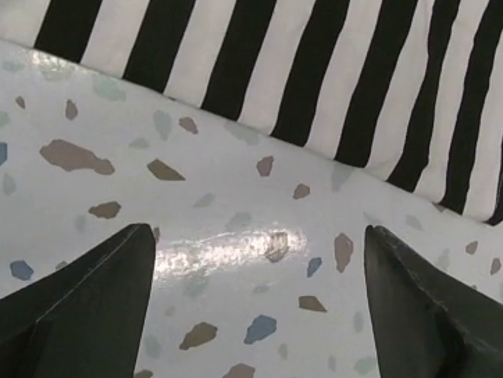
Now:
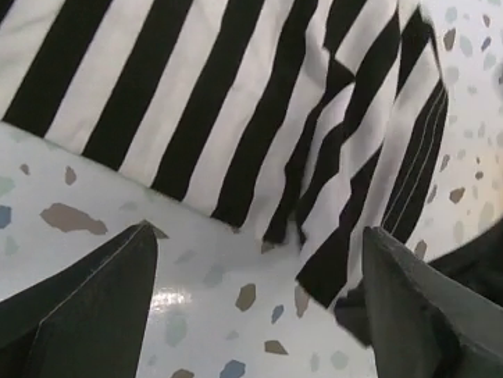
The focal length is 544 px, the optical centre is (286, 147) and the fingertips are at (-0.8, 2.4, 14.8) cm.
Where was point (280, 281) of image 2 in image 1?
[318, 230]
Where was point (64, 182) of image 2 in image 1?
[65, 117]
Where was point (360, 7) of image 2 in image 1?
out of view
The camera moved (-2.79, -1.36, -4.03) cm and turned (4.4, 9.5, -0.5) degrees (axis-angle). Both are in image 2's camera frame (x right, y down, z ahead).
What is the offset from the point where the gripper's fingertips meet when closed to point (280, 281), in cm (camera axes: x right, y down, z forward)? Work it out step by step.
Same point in image 1: (318, 230)
Lens distortion: small
With the camera's turn undone = (318, 230) rotated by (-4.4, -9.5, 0.5) degrees = (226, 274)
Parallax in x = 226 - 280 = -54 px
Pixels from centre = 226 - 286 = -60 px
Depth = (focal length × move right - pixels from centre × move ahead) / parallax = (544 × (-2.79) - (-60) × (-4.03)) / (-54) = (-1517.76 - 241.8) / (-54) = -1759.56 / (-54) = 32.6 cm
Right of the camera = (x - centre x) × depth / focal length = (280 - 286) × 32.6 / 544 = -0.4 cm
Down from the camera = (y - centre y) × depth / focal length = (281 - 147) × 32.6 / 544 = 8.0 cm
Offset = (right, down, depth) - fingertips = (-0.4, 8.0, 32.6) - (-0.8, 2.4, 14.8) = (0.4, 5.6, 17.8) cm
Between the fingers? no
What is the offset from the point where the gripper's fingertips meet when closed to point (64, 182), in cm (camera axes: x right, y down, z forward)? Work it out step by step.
Same point in image 1: (65, 117)
Lens distortion: small
With the camera's turn undone = (65, 117) rotated by (-4.4, -9.5, 0.5) degrees = (-48, 156)
Parallax in x = -48 - 64 = -112 px
Pixels from centre = -48 - 286 = -334 px
Depth = (focal length × move right - pixels from centre × move ahead) / parallax = (544 × (-2.79) - (-334) × (-4.03)) / (-112) = (-1517.76 - 1346.02) / (-112) = -2863.78 / (-112) = 25.6 cm
Right of the camera = (x - centre x) × depth / focal length = (64 - 286) × 25.6 / 544 = -10.4 cm
Down from the camera = (y - centre y) × depth / focal length = (182 - 147) × 25.6 / 544 = 1.6 cm
Offset = (right, down, depth) - fingertips = (-10.4, 1.6, 25.6) - (-0.8, 2.4, 14.8) = (-9.6, -0.8, 10.8) cm
Between the fingers? no
